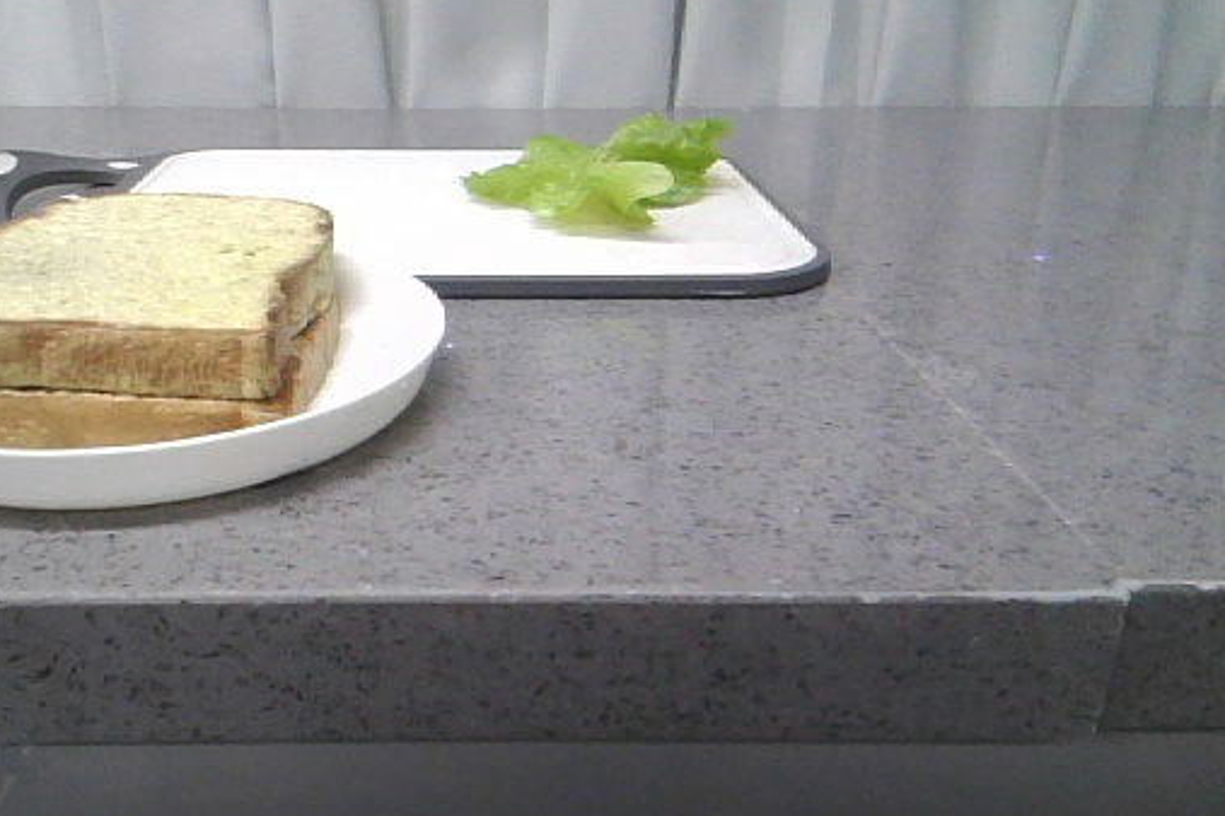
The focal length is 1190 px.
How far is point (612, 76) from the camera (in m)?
0.83
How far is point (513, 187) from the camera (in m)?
0.54
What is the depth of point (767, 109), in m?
0.85
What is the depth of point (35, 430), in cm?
30.3
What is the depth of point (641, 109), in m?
0.84
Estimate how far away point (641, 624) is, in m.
0.26
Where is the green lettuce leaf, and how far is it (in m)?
(653, 155), 0.553 m
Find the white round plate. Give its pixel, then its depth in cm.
(390, 331), 39.8 cm
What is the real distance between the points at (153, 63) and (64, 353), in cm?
59.1
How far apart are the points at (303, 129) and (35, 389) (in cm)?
58.1
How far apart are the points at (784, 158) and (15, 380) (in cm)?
69.3
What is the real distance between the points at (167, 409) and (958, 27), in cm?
75.8
